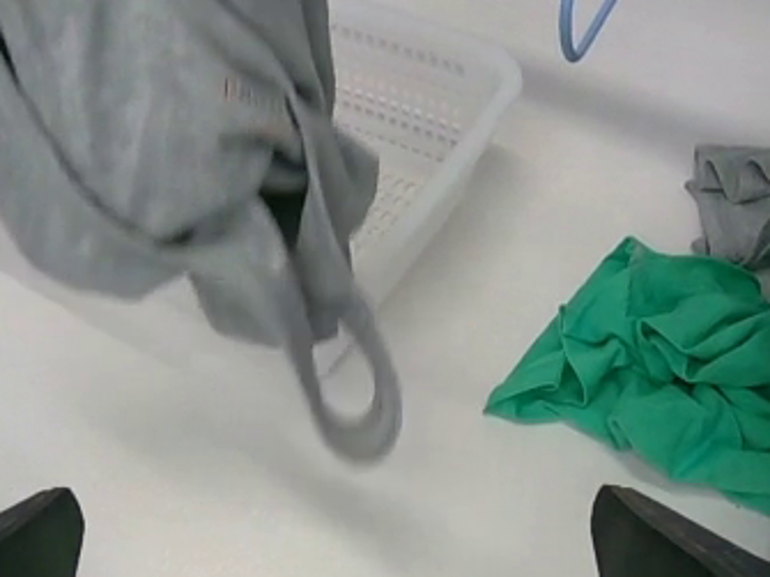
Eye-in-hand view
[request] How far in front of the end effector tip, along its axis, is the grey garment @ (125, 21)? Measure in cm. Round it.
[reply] 21 centimeters.
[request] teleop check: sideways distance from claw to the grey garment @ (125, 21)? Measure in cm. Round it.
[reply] Left: 7 centimeters.
